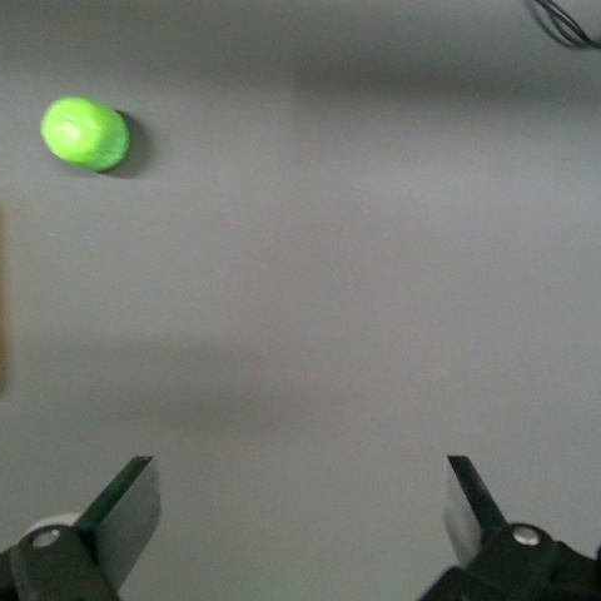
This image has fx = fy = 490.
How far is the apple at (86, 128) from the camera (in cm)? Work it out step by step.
Actual size ≈ 6.9 cm
Edge pixels: (75, 164), (96, 101)
Size in the image = sqrt((96 - 75)^2 + (164 - 101)^2) = 66 px
Depth = focal length * actual size / size in the image = 490 * 6.9 / 66 = 51.2 cm
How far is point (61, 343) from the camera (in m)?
0.589
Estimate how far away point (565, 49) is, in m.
0.527
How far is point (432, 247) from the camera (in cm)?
56.3
